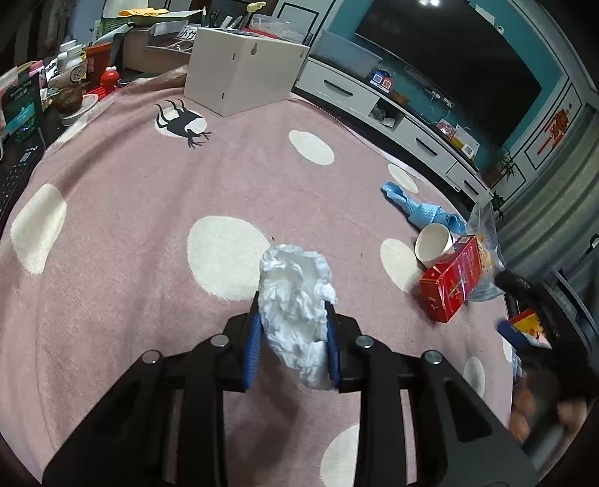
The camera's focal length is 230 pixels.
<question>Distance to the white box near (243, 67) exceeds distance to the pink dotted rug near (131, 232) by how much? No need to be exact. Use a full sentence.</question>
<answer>Seen from the camera, the white box near (243, 67) lies further off than the pink dotted rug near (131, 232) by about 9 cm.</answer>
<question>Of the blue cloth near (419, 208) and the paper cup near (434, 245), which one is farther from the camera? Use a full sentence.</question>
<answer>Between the paper cup near (434, 245) and the blue cloth near (419, 208), the object deeper in the scene is the blue cloth.</answer>
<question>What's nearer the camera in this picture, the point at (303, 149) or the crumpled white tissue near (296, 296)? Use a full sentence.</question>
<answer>Between the point at (303, 149) and the crumpled white tissue near (296, 296), the one closer to the camera is the crumpled white tissue near (296, 296).</answer>
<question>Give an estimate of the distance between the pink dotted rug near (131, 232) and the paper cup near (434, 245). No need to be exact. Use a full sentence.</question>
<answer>The straight-line distance between the pink dotted rug near (131, 232) and the paper cup near (434, 245) is 30 cm.</answer>
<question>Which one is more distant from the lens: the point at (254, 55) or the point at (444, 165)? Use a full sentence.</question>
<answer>Between the point at (254, 55) and the point at (444, 165), the one lying at greater depth is the point at (444, 165).</answer>
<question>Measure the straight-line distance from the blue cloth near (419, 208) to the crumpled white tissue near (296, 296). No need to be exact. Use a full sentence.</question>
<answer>The estimated distance from the crumpled white tissue near (296, 296) to the blue cloth near (419, 208) is 26 cm.</answer>
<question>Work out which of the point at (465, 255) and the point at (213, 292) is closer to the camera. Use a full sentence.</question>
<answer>The nearer to the camera, of the point at (465, 255) and the point at (213, 292), is the point at (213, 292).</answer>
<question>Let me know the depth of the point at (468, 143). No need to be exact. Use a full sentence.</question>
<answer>The camera is separated from the point at (468, 143) by 152 cm.</answer>
